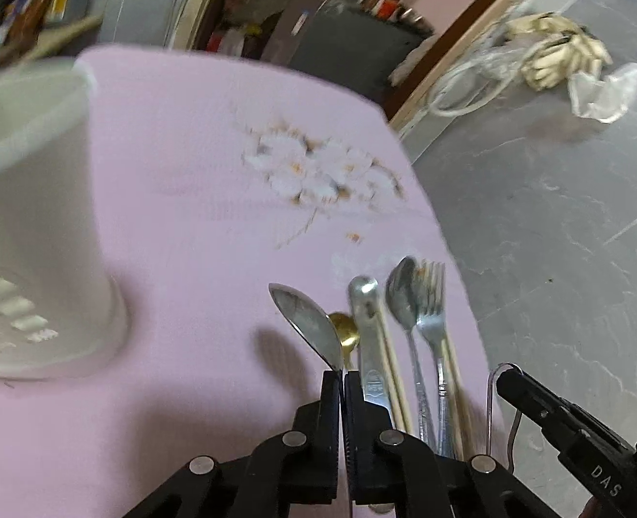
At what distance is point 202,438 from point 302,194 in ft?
0.666

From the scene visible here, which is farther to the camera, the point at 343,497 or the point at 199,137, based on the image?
the point at 199,137

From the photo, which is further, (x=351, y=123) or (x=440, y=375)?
(x=351, y=123)

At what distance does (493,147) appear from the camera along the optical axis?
70.0 cm

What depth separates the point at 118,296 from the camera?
0.125 m

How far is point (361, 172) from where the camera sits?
12.70 inches

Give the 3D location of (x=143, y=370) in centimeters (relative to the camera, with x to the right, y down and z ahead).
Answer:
(-9.2, 5.3, 12.7)

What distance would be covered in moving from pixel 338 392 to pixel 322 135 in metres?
0.306

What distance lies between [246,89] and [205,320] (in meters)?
0.302

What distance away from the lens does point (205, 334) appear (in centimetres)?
15.3

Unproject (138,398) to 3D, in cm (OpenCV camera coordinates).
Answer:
(-9.2, 6.5, 11.8)

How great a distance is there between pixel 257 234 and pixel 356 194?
12.7 cm

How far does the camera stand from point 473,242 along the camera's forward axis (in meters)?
0.749

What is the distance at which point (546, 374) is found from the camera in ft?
1.609

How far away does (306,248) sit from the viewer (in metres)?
0.220

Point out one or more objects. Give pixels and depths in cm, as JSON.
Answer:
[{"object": "big spoon", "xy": [308, 321], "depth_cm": 12.0}, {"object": "butter knife", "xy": [371, 338], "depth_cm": 19.9}]

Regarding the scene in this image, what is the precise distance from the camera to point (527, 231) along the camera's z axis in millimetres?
598
